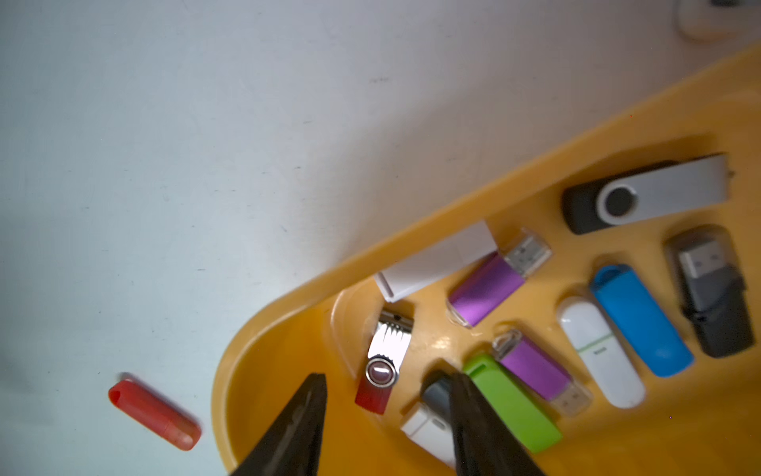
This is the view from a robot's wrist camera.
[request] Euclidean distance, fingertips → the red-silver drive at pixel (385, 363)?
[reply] About 1.6 inches.
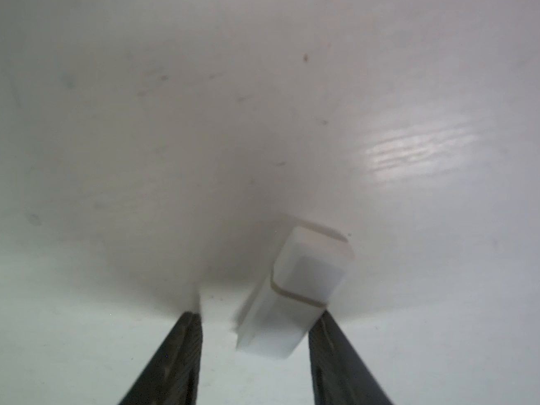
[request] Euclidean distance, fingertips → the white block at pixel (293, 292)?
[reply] About 0.9 inches.
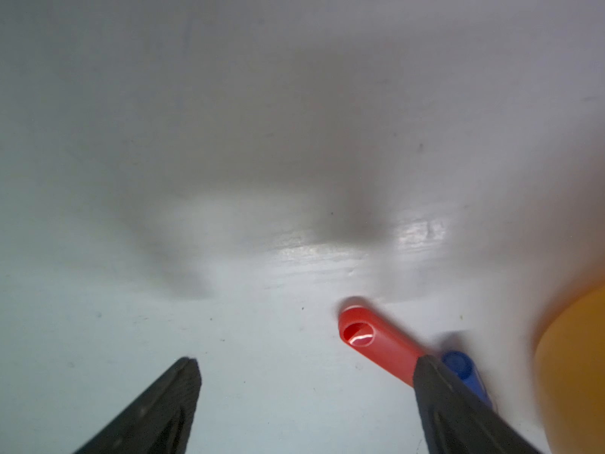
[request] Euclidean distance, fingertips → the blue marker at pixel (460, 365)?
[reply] About 2.9 inches.
